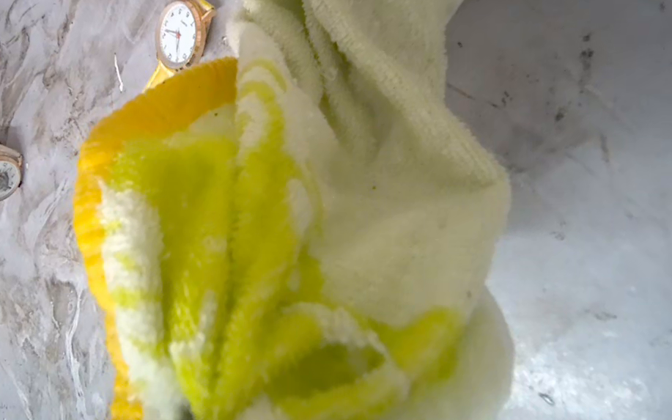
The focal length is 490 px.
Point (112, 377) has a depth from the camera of 29 cm.
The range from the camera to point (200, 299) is 8 cm.
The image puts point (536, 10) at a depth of 16 cm.
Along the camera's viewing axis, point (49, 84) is 27 cm out.
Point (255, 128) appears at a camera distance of 10 cm.
